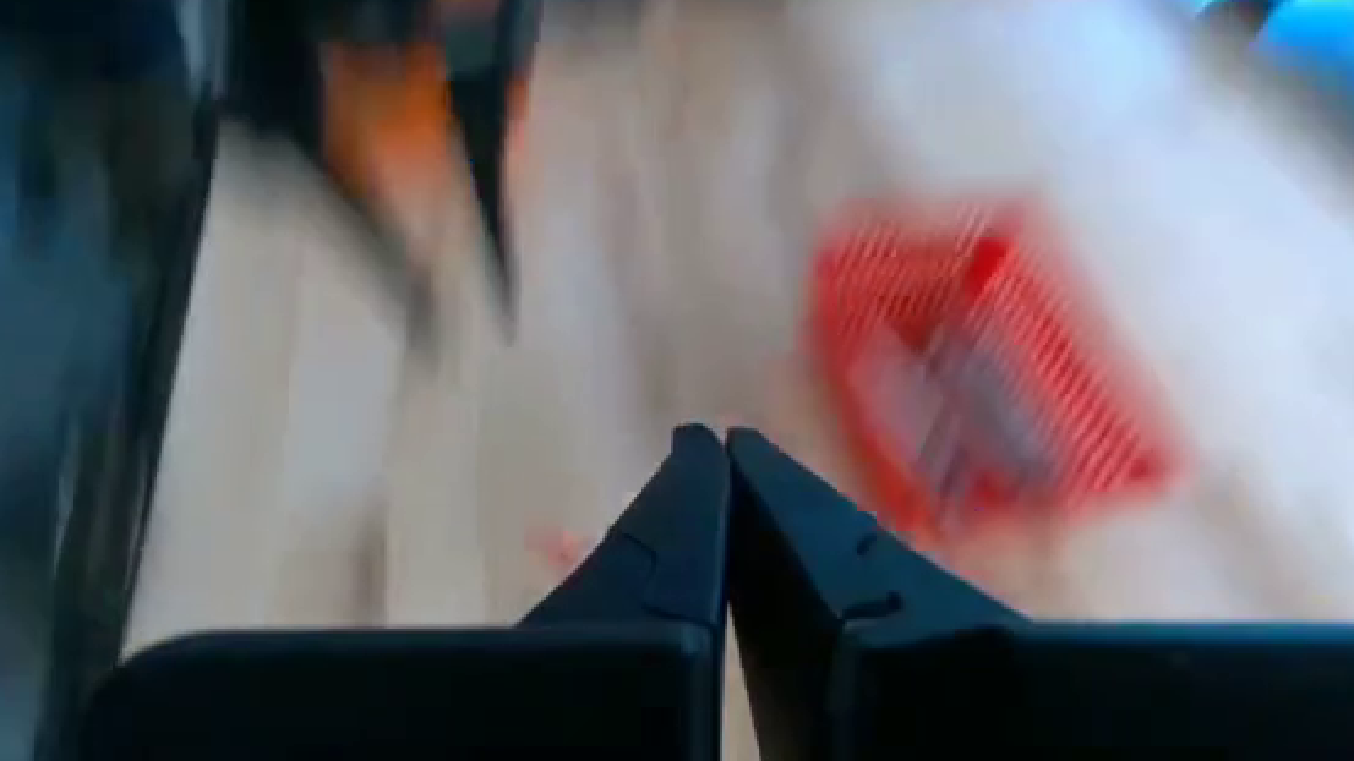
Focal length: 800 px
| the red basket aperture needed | 4.7 inches. |
